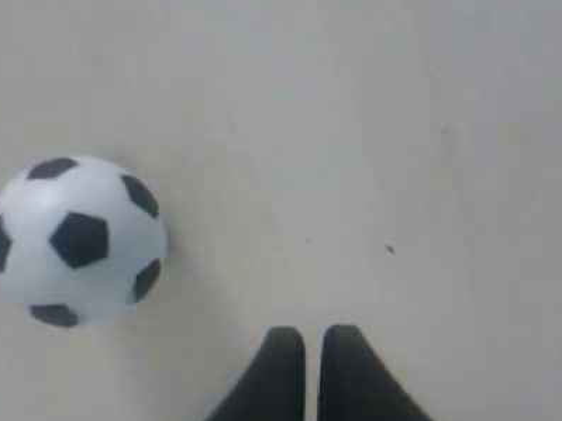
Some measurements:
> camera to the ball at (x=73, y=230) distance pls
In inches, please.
Maybe 5.1 in.
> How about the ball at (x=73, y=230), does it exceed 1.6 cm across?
Yes
